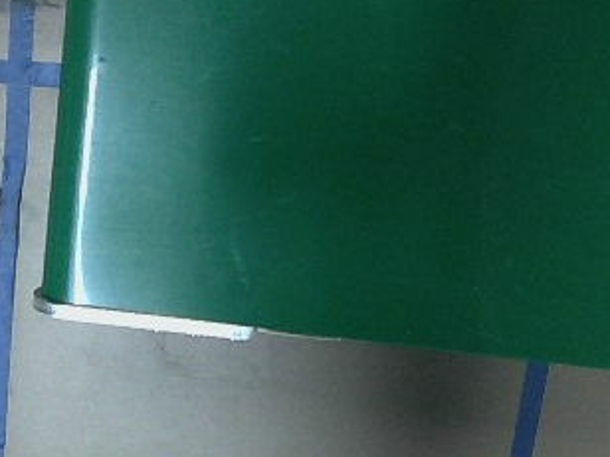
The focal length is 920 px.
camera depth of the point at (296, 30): 314 mm.
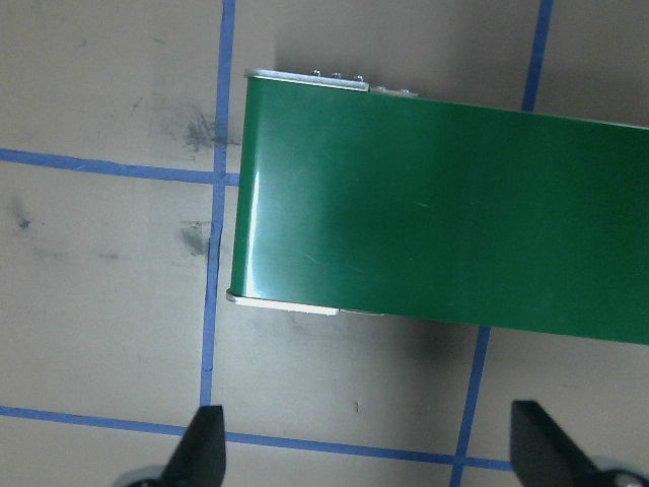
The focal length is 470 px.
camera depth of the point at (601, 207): 321 mm.
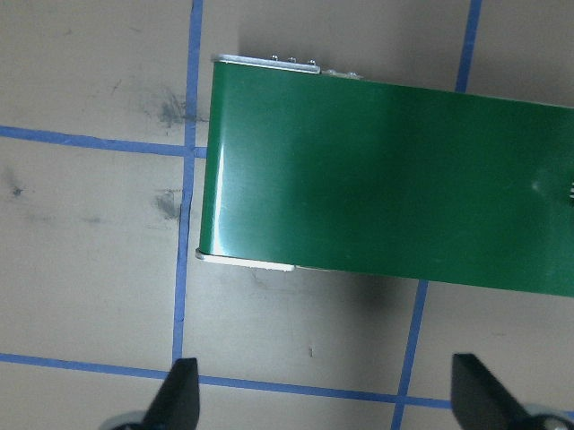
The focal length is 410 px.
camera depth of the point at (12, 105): 382 mm.
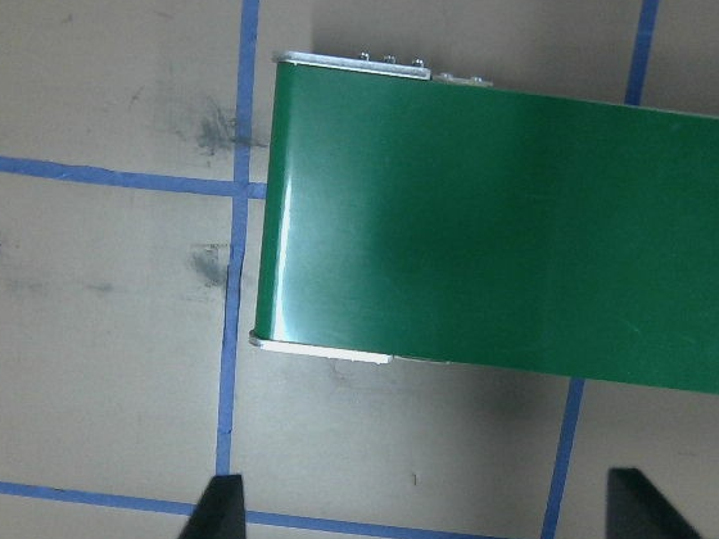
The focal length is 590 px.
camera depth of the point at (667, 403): 406 mm.
